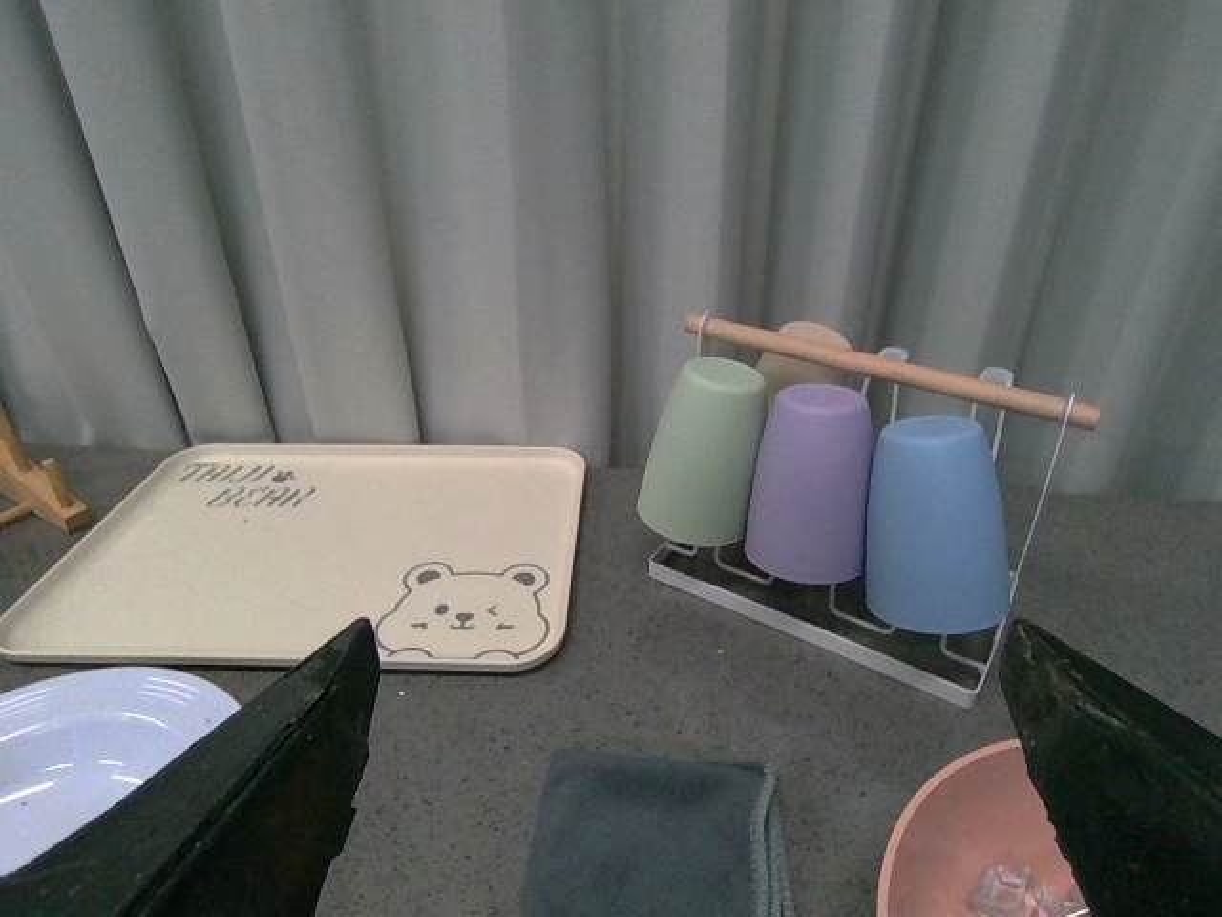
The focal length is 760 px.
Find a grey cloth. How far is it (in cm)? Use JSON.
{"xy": [659, 837], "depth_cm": 36.4}
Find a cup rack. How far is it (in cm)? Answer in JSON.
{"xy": [894, 360], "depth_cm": 45.2}
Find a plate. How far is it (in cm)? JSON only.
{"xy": [86, 747], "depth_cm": 41.8}
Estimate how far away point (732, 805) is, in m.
0.37
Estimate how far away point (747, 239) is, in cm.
62.1
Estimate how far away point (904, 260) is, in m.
0.64
